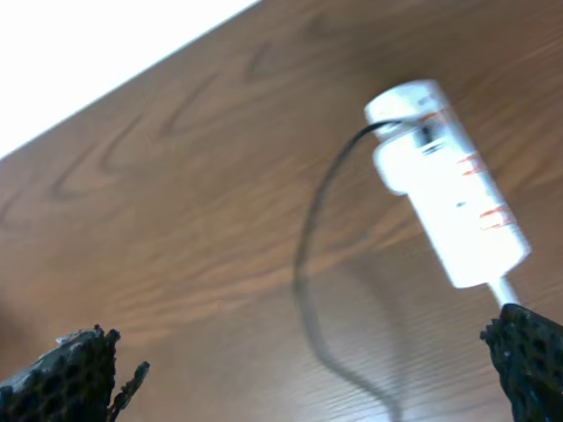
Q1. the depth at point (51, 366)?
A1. 0.07 m

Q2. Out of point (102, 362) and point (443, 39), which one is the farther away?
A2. point (443, 39)

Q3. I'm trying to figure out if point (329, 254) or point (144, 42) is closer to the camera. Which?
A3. point (329, 254)

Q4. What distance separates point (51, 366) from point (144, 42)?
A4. 0.51 m

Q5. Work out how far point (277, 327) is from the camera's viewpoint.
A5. 0.42 m

